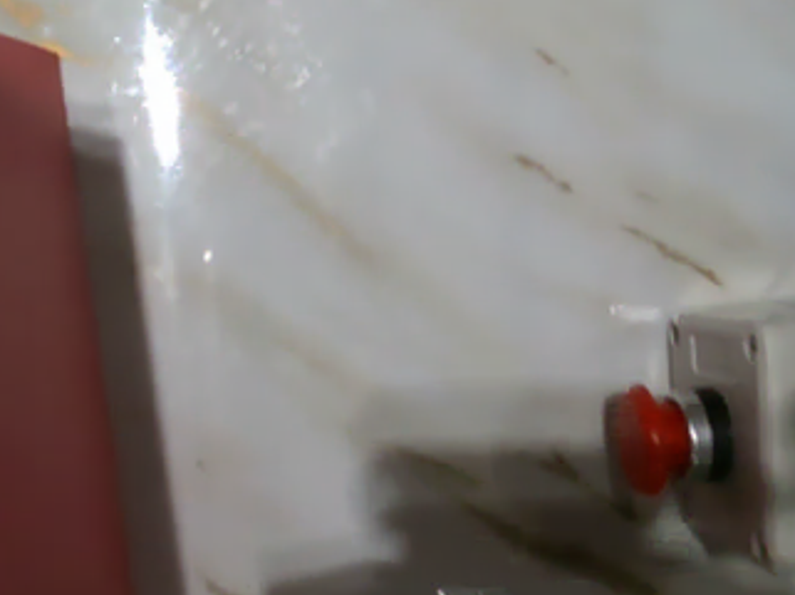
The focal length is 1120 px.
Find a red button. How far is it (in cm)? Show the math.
Position in the image: (650, 432)
Endpoints: (627, 393), (671, 479)
Span in the image = √((671 − 627)² + (479 − 393)²) = 97 px
True span ≈ 2.8 cm
Distance = focal length × true span / span in the image = 1120 × 2.8 / 97 = 32.3 cm
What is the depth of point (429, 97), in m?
0.367
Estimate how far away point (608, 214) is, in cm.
37.2
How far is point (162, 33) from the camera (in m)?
0.363
